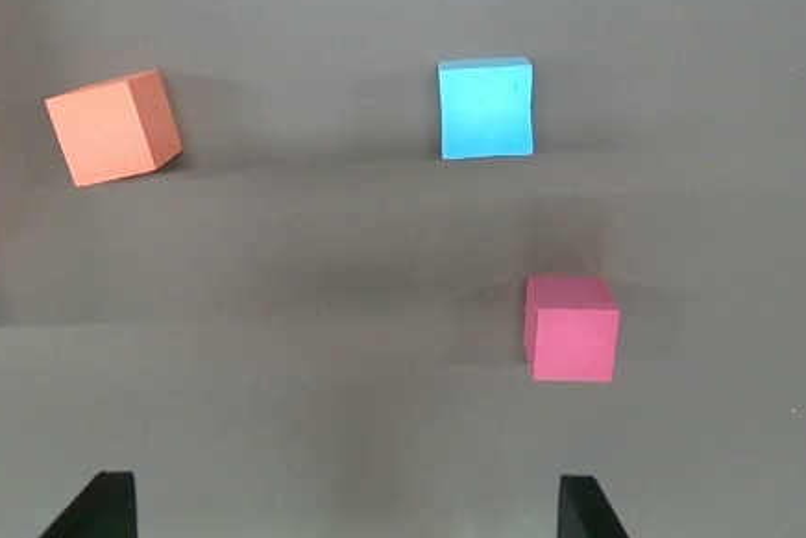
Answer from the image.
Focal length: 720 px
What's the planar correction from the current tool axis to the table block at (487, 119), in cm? right by 6.9, then up by 10.1
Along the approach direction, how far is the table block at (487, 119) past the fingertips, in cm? 31.1
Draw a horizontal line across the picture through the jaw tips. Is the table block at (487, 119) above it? yes
